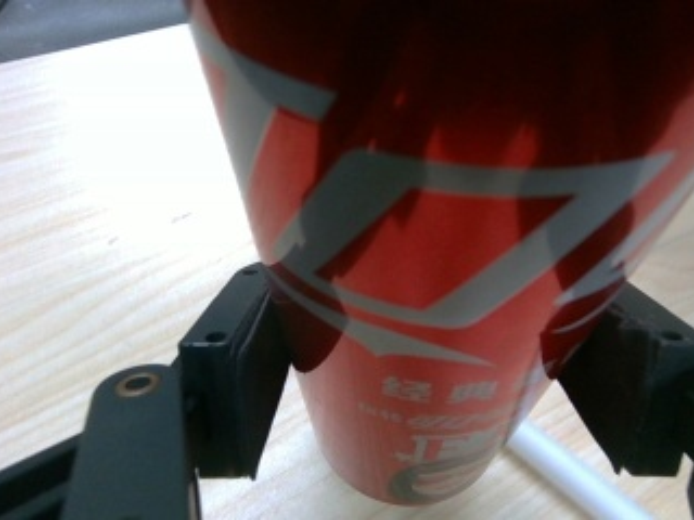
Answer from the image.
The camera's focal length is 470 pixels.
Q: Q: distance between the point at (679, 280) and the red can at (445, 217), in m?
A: 0.217
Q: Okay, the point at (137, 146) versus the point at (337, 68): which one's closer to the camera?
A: point at (337, 68)
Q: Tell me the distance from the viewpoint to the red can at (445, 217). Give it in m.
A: 0.044
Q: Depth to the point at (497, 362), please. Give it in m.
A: 0.064
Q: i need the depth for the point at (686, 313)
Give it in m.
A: 0.195
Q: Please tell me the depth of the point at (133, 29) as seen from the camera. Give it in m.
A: 1.726
